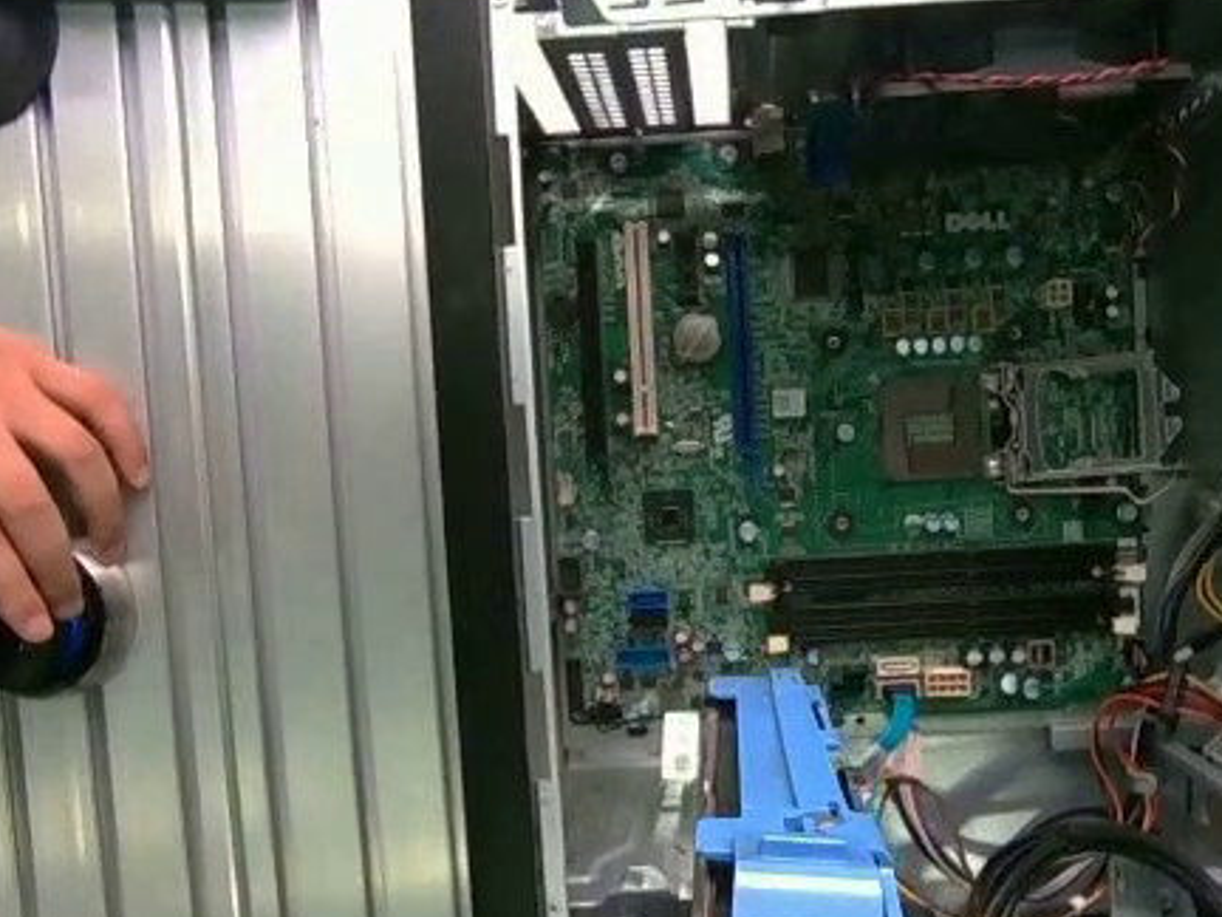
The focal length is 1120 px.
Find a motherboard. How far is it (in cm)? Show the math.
Location: (864, 425)
Endpoints: (847, 183), (864, 706)
Size in pixels = √((864 − 847)² + (706 − 183)²) = 523 px
Physical size ≈ 21.4 cm
Distance from the camera = focal length × physical size ÷ size in pixels = 1120 × 21.4 ÷ 523 = 45.8 cm
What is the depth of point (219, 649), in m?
0.495
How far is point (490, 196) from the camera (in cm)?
30.9
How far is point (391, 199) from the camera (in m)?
0.480
